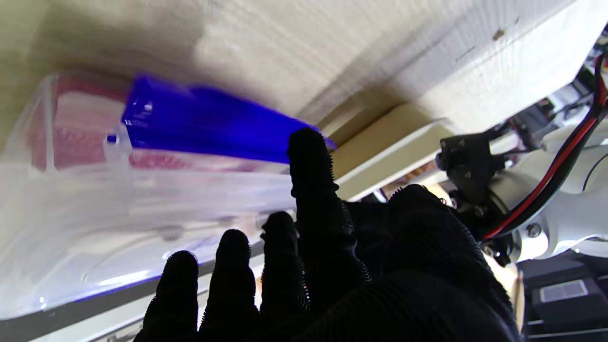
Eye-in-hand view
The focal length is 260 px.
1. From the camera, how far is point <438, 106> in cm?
34.9
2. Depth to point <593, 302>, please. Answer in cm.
329.5
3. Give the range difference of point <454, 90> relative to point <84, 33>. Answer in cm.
22.3
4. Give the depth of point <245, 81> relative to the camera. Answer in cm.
15.9
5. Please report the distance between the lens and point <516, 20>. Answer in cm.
22.4
